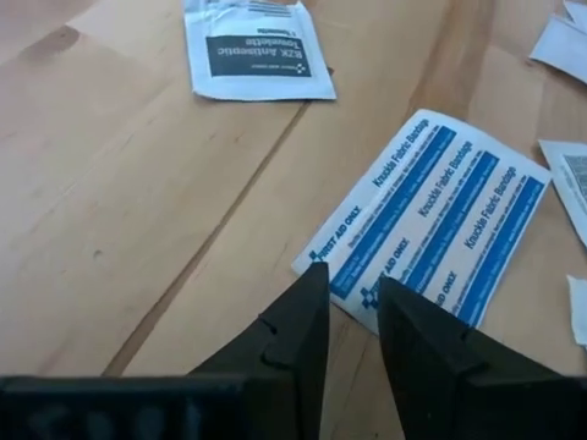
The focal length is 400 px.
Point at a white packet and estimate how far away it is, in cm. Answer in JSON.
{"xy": [254, 50], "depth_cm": 13.1}
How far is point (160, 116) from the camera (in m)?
0.113
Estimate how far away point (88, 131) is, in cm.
10.8
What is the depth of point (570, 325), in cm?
11.0
